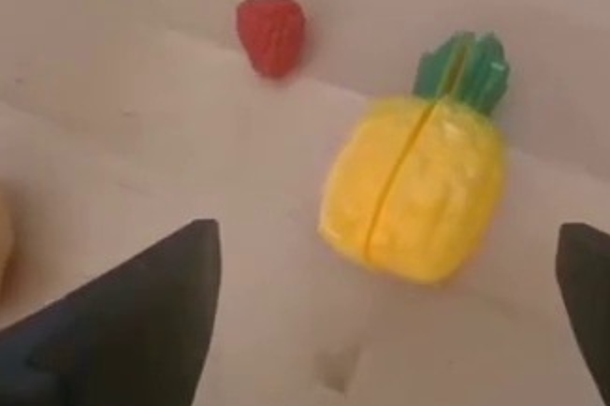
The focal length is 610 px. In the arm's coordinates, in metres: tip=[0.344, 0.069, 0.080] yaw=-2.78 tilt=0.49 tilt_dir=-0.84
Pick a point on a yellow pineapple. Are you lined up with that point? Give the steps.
Yellow pineapple: pixel (414, 182)
Spot straight below the gripper: (420, 228)
Gap right in the picture ≈ -0.001 m
Gap up in the picture ≈ 0.012 m
Picture right, in the arm's axes = (cos(yaw), sin(yaw)) = (cos(-2.78), sin(-2.78)) = (-0.935, -0.354)
Picture up, in the arm's axes = (-sin(yaw), cos(yaw)) = (0.354, -0.935)
Move = gap right * picture right + gap up * picture up = -0.001 * (-0.935, -0.354) + 0.012 * (0.354, -0.935) = (0.005, -0.011) m
Target = tip + move = (0.344, 0.069) + (0.005, -0.011) = (0.349, 0.058) m
Length of the move = sqrt(0.005^2 + (-0.011)^2) = 0.012 m
Lined up (within 0.02 m)? 0.012 < 0.02, so yes
